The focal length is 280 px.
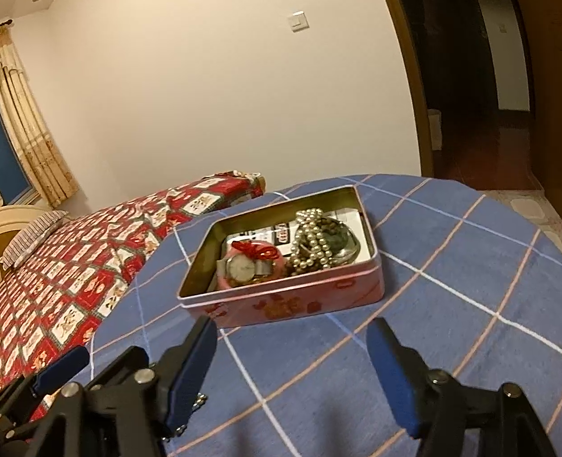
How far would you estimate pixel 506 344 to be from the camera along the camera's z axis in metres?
0.138

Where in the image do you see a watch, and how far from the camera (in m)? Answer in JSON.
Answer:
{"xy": [240, 268], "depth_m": 0.284}

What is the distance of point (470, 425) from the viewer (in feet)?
0.170

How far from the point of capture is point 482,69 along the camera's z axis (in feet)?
5.975

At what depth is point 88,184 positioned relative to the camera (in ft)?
6.377

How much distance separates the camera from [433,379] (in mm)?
66

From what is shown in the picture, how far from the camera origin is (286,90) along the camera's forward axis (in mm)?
1305

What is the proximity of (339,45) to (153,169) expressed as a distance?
5.118 ft

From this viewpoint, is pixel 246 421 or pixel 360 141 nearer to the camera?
pixel 246 421

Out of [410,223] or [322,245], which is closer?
[322,245]

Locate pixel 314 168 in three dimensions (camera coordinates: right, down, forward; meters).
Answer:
(0.188, -0.343, 1.530)

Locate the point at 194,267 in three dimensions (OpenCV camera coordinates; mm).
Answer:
(-99, 43, 301)

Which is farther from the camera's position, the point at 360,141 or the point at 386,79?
the point at 360,141

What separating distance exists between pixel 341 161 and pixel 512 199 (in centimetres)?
100.3

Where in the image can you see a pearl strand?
(312, 237)

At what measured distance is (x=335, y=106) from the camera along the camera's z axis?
1274mm

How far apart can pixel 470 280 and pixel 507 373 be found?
0.097m

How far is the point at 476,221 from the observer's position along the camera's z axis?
0.248 meters

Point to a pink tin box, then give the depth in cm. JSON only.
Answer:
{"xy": [296, 300], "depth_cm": 23.2}

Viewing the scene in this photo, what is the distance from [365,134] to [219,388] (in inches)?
53.63

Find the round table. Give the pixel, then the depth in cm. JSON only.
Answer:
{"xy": [498, 286], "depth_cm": 17.9}
